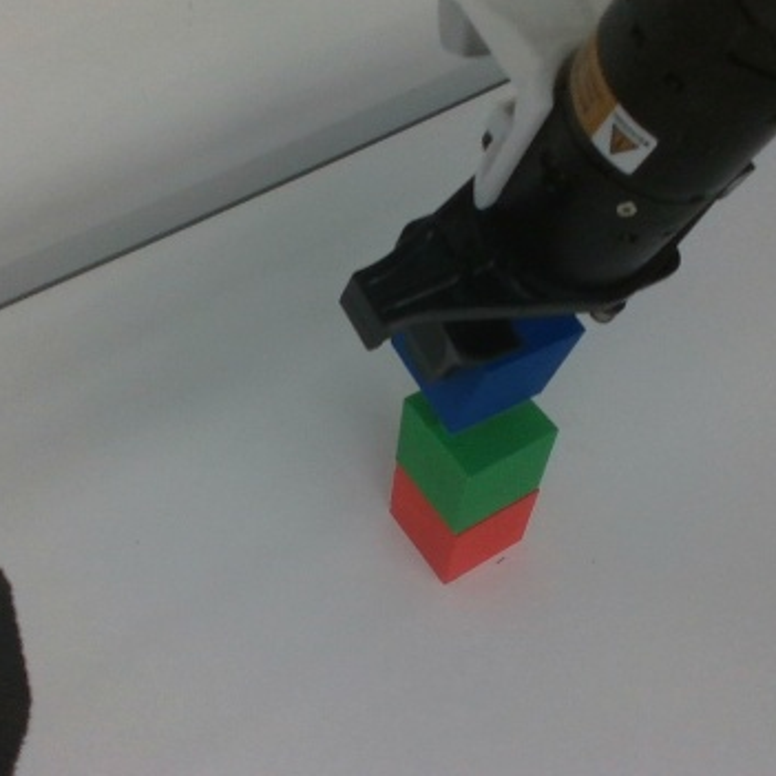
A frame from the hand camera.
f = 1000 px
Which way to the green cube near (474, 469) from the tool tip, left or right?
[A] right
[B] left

A

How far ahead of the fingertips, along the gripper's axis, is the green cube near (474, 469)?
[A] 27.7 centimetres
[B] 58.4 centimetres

A

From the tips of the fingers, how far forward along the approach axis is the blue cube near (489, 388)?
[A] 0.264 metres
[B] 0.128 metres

A

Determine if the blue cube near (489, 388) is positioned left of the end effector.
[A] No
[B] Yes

A

